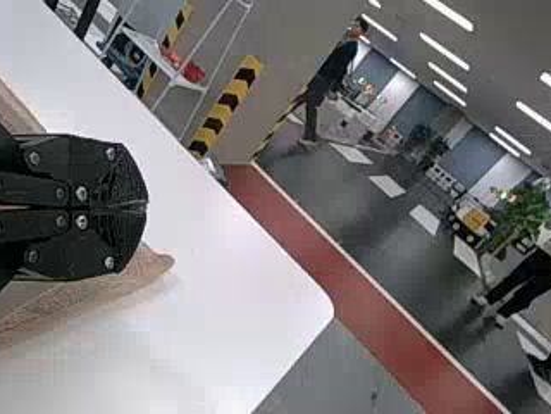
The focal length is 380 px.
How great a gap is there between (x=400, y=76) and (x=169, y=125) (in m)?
8.515

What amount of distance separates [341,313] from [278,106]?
1.556 meters

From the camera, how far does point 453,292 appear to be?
4.341m

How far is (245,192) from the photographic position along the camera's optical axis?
109.23 inches

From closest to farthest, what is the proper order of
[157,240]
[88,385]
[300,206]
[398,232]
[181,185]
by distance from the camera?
[88,385], [157,240], [181,185], [300,206], [398,232]

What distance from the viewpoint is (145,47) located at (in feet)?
7.105

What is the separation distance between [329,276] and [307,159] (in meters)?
2.563

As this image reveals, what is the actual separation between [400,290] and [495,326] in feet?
6.071

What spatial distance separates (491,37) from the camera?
203.97 inches

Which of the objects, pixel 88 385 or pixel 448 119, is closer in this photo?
pixel 88 385

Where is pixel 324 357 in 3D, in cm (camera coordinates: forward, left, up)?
(183.3, -24.0, -73.9)

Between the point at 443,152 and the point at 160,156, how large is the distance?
10606mm

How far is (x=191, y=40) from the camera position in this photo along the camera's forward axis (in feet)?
7.939

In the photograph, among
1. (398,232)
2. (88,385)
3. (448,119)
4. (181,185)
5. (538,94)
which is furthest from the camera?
(448,119)

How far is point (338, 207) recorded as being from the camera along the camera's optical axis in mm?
4043

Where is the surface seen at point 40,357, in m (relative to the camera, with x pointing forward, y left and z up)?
(0.227, 0.144, -0.093)

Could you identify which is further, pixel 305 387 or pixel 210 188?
pixel 305 387

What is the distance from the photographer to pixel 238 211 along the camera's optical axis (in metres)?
0.539

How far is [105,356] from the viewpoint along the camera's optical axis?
252 mm

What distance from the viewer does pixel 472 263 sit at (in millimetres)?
6586

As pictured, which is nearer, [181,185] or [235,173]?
[181,185]

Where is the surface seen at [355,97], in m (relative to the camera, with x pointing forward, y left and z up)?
(9.372, -2.003, 2.746)

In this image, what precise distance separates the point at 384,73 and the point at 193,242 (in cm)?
1037.4
